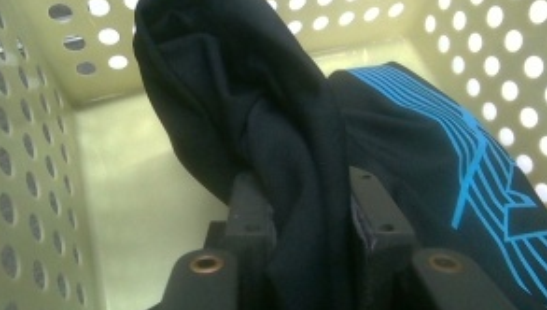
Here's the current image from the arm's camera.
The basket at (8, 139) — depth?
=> 0.119 metres from the camera.
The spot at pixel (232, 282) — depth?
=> 0.065 metres from the camera.
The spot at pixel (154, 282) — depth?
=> 0.172 metres from the camera.
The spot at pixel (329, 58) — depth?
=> 0.231 metres from the camera.
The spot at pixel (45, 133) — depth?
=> 0.156 metres from the camera.
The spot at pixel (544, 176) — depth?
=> 0.175 metres from the camera.
